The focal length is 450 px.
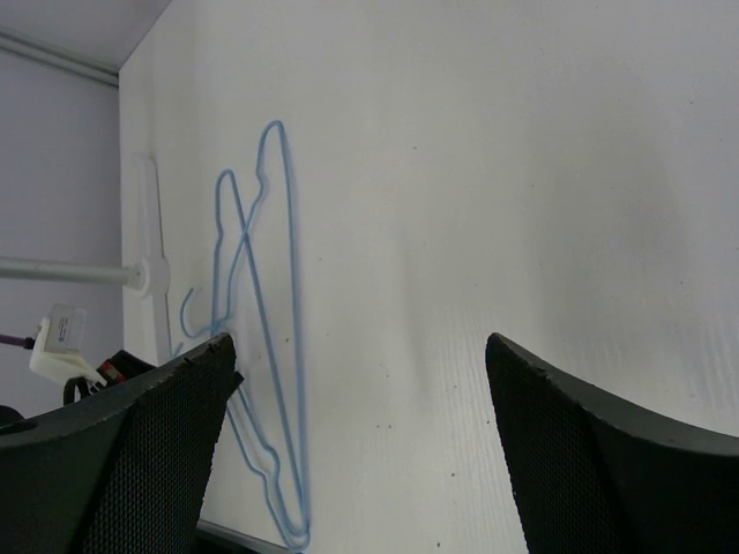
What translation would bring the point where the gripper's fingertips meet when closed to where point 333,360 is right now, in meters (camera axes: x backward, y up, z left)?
(-0.235, -0.048, 0.027)

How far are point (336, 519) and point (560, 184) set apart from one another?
0.31m

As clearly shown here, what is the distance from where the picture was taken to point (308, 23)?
430mm

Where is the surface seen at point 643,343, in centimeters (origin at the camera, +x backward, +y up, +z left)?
(-22.8, -3.2, -14.0)

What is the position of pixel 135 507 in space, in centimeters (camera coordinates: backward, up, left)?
(-8.5, -4.3, 4.4)

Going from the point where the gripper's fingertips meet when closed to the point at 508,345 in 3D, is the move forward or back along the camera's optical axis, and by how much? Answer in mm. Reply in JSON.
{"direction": "back", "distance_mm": 18}

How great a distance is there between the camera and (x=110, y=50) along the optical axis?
0.78 metres

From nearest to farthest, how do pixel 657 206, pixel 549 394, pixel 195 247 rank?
pixel 549 394, pixel 657 206, pixel 195 247

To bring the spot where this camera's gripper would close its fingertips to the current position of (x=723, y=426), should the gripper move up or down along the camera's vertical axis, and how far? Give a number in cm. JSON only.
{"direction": "down", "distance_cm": 4.7}

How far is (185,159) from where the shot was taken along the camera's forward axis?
0.59 m

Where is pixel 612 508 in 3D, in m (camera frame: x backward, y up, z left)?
(-0.074, -0.038, -0.040)

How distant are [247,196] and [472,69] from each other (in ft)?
0.91

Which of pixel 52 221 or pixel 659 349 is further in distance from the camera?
pixel 52 221

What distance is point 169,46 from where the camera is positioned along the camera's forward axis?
2.138ft

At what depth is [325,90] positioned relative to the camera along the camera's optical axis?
1.341ft

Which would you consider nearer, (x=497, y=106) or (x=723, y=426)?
(x=723, y=426)

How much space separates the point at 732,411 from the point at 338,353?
10.20 inches

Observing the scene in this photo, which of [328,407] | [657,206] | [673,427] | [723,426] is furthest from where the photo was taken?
[328,407]

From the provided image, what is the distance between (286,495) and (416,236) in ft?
0.89

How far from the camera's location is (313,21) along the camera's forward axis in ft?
1.40

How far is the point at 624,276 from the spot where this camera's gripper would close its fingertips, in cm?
16.4

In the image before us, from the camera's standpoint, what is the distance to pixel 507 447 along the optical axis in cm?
12.7

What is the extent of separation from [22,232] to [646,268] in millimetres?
831

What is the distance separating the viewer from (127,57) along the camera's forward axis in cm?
79.2

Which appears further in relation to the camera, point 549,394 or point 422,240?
point 422,240

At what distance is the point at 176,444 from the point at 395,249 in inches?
10.08

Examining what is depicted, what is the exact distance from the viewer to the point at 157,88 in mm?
673
